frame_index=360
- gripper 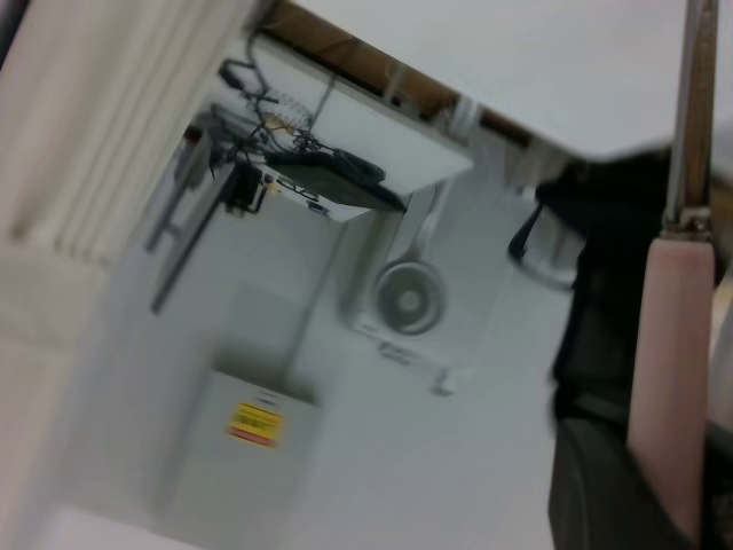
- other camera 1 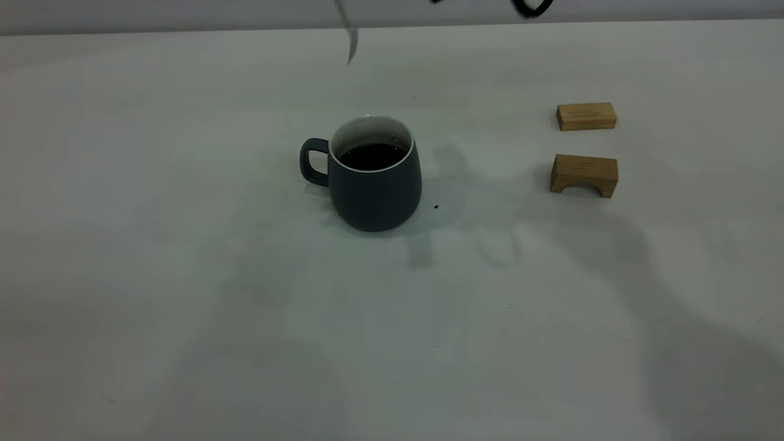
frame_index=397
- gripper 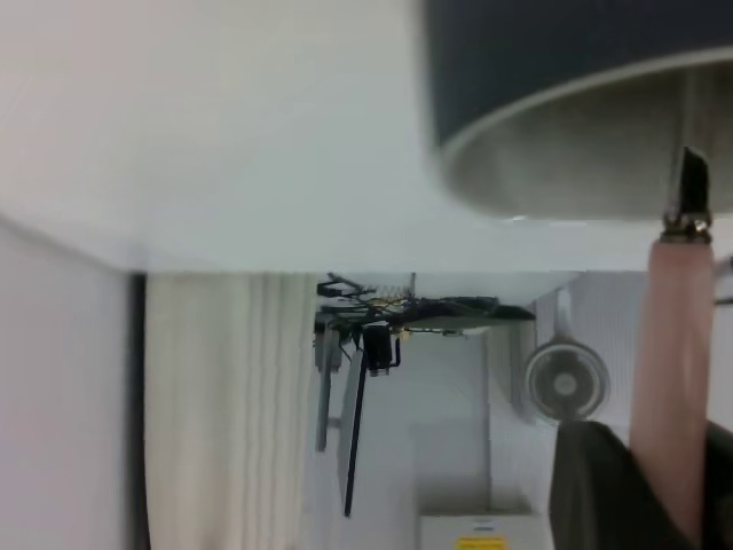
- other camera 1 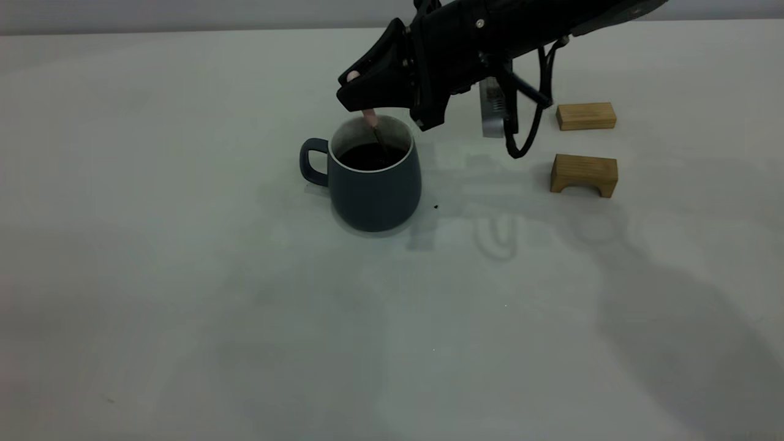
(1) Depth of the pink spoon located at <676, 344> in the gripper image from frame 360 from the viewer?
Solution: ~130 millimetres
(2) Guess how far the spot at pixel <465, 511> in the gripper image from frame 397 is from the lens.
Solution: ~2806 millimetres
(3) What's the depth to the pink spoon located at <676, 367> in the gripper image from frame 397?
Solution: ~123 millimetres
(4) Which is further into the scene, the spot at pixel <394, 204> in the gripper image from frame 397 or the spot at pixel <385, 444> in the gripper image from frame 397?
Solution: the spot at pixel <385, 444> in the gripper image from frame 397
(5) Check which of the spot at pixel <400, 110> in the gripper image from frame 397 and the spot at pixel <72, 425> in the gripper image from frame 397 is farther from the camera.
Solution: the spot at pixel <72, 425> in the gripper image from frame 397
